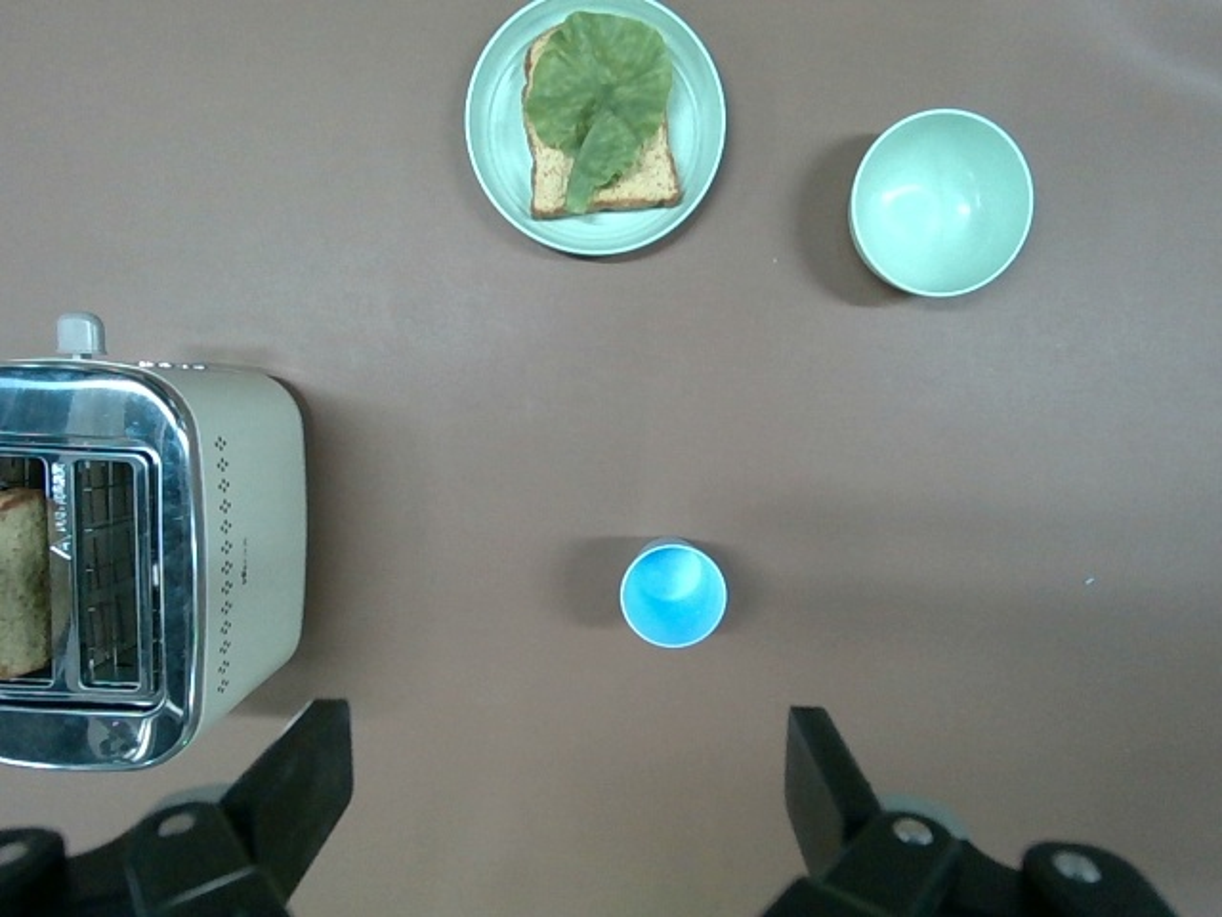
1. Which item is narrower across in real life, the pale green bowl near column 944, row 195 or the light-blue cup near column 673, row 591?
light-blue cup
2. With the pale green bowl near column 944, row 195 as the goal, is the required motion of the light-blue cup to the left or to the right in the image?
right
3. To get the light-blue cup to the pale green bowl near column 944, row 195, which way does it have to go in the frame: down or up?
up
